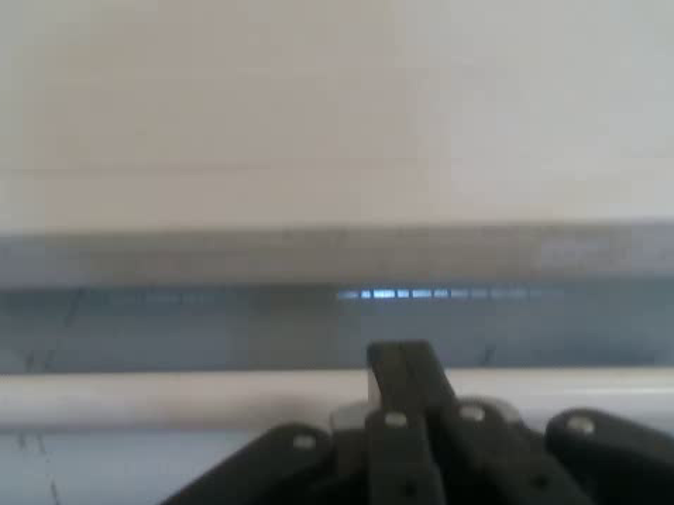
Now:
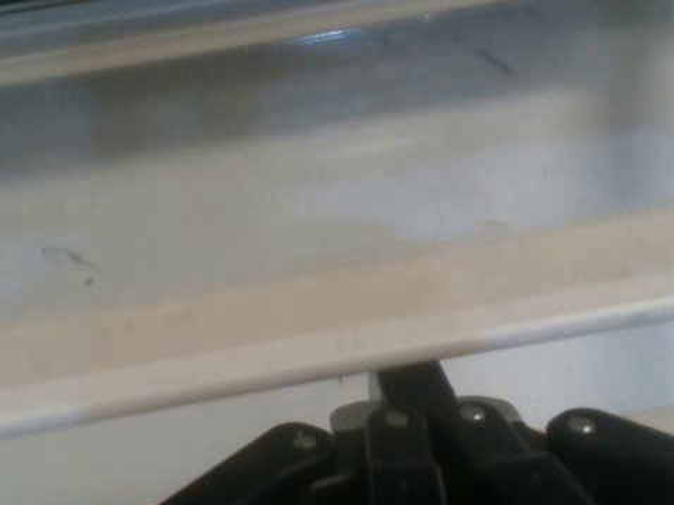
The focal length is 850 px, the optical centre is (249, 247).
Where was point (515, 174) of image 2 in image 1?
out of view
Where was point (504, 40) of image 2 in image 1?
hidden
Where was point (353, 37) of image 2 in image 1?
hidden
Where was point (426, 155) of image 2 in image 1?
out of view
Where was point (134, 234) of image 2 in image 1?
out of view
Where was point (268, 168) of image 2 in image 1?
hidden
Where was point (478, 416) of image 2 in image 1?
on the gripper
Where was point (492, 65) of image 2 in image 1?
hidden
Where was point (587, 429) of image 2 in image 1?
on the gripper
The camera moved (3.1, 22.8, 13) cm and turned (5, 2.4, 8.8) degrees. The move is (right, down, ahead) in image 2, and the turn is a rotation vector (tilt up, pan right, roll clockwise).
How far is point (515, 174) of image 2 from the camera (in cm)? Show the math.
Match in image 1: out of view, so can't triangulate
Estimated depth ≈ 37.6 cm
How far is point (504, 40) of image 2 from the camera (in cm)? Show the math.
Match in image 1: hidden, so can't triangulate
Estimated depth ≈ 40.4 cm
